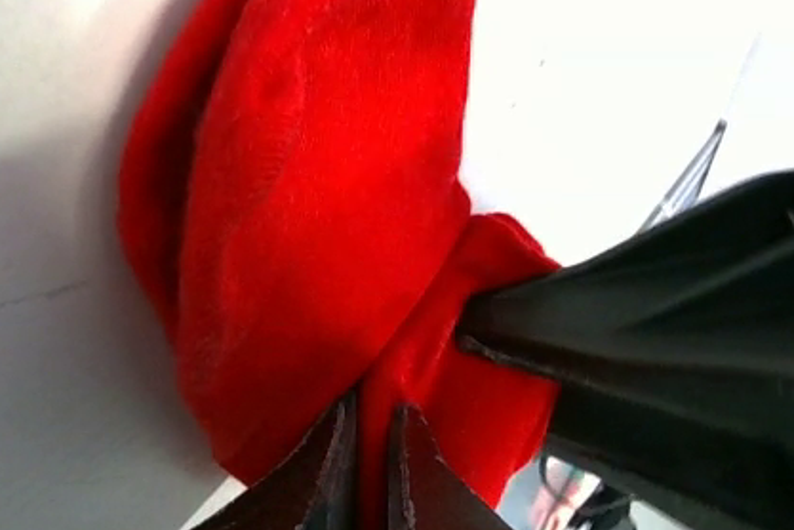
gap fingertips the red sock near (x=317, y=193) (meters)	0.053
